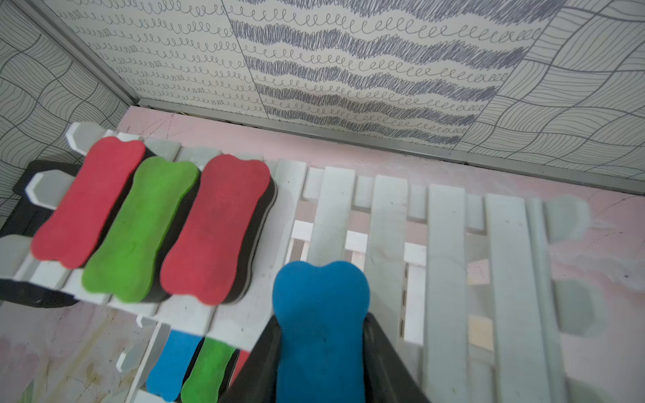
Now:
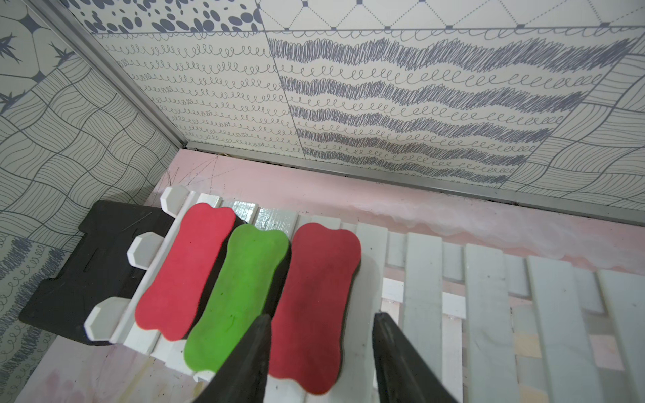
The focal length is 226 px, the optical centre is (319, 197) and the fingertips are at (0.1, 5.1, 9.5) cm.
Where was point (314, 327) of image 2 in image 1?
[215, 248]
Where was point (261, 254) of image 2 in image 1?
[168, 184]
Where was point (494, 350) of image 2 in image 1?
[386, 264]
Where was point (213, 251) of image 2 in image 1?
[119, 183]
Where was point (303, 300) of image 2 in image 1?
[207, 224]
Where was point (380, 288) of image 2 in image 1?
[292, 217]
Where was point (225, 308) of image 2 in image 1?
[127, 235]
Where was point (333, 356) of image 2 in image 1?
[230, 270]
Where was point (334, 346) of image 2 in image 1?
[232, 262]
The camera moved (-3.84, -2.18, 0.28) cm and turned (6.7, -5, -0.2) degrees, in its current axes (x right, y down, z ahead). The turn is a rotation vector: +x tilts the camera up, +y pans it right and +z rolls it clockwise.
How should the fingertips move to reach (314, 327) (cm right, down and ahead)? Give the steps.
In image 1: (215, 248)
Lens distortion: small
With the camera's turn undone = (215, 248) rotated by (-6.7, 5, 0.2) degrees = (235, 274)
Parallax in x = 235 − 314 = -79 px
Pixels from centre = 235 − 319 = -84 px
Depth = (focal length × move right − pixels from centre × move ahead) ÷ parallax = (226 × (-3.84) − (-84) × 0.28) ÷ (-79) = (-867.84 − (-23.52)) ÷ (-79) = -844.32 ÷ (-79) = 10.7 cm
Right of the camera ≈ -0.2 cm
Down from the camera ≈ 5.8 cm
From the fingertips = (right, down, depth) − fingertips = (-0.2, 5.8, 10.7) − (0.1, 5.1, 9.5) = (-0.3, 0.7, 1.2) cm
If I closed now, would that point be between the fingertips? maybe
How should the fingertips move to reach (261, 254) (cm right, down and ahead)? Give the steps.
In image 1: (168, 184)
Lens distortion: small
With the camera's turn undone = (168, 184) rotated by (-6.7, 5, 0.2) degrees = (195, 210)
Parallax in x = 195 − 261 = -66 px
Pixels from centre = 195 − 319 = -124 px
Depth = (focal length × move right − pixels from centre × move ahead) ÷ parallax = (226 × (-3.84) − (-124) × 0.28) ÷ (-66) = (-867.84 − (-34.72)) ÷ (-66) = -833.12 ÷ (-66) = 12.6 cm
Right of the camera ≈ -3.2 cm
Down from the camera ≈ 3.0 cm
From the fingertips = (right, down, depth) − fingertips = (-3.2, 3.0, 12.6) − (0.1, 5.1, 9.5) = (-3.3, -2.1, 3.1) cm
If I closed now, would that point be between the fingertips? no
